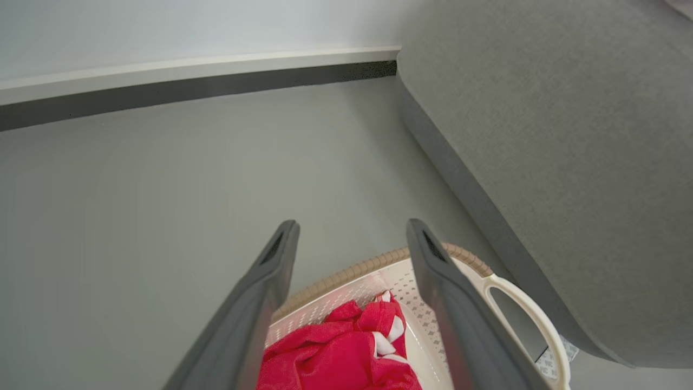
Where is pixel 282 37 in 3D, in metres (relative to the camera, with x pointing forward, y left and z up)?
(0.450, 0.110, 0.298)

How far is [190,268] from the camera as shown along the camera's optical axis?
1.112ft

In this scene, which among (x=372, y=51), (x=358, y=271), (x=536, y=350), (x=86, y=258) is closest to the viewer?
(x=358, y=271)

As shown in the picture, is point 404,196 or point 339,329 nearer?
point 339,329

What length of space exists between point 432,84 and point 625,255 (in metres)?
0.308

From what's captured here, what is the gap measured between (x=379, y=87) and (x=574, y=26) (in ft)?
1.412

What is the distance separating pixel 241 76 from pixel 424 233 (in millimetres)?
495

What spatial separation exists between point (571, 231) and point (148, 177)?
0.559 m

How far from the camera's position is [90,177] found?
0.354 metres

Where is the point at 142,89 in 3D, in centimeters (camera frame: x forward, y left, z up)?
(39.8, 32.0, 18.7)

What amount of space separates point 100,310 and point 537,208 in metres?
0.527

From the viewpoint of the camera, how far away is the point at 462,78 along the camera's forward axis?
13.51 inches

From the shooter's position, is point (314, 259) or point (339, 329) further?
point (314, 259)

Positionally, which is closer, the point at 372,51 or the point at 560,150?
the point at 560,150

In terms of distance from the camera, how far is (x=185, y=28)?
0.364 meters

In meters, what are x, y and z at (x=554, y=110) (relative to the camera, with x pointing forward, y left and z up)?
(0.271, -0.224, 0.104)

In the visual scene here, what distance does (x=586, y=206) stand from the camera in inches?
10.51

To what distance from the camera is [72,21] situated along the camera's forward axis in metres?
0.291

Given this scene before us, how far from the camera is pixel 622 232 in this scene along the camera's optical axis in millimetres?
247

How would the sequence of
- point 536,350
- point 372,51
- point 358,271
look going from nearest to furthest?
point 358,271 → point 536,350 → point 372,51

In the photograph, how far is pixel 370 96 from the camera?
0.622 metres

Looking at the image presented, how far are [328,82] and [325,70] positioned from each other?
3.8 cm

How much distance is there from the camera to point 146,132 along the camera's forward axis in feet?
1.357
